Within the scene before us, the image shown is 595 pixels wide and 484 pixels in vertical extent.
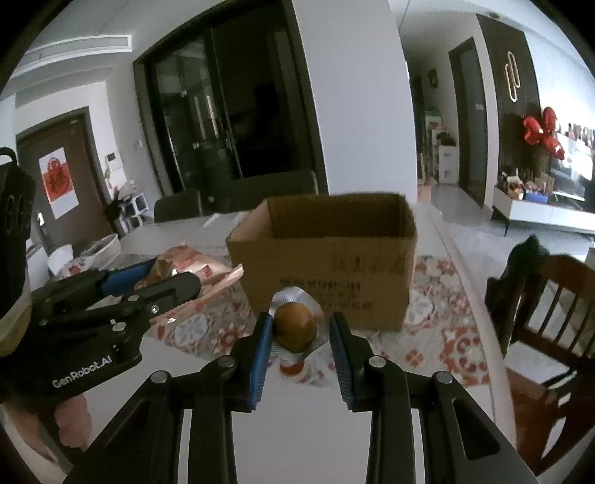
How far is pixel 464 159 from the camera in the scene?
246.5 centimetres

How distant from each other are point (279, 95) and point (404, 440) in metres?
1.77

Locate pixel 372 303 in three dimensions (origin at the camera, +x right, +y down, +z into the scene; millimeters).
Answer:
(88, 58, 270)

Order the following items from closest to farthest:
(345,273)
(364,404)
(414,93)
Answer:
(364,404) → (345,273) → (414,93)

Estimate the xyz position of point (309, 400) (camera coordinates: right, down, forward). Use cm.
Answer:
(1.0, 17.1, 23.4)

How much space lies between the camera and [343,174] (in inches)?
54.77

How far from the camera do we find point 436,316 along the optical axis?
0.973ft

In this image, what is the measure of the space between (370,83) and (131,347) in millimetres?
1488

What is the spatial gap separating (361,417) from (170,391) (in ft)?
0.73

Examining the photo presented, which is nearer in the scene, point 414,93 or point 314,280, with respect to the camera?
point 314,280

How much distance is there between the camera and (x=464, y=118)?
7.053ft

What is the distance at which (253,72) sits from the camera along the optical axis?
1247mm

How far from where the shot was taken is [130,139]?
1.57m

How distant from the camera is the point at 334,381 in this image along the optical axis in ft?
0.82

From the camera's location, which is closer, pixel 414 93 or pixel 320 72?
pixel 320 72

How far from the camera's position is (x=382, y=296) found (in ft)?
0.85

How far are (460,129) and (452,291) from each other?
333.8cm
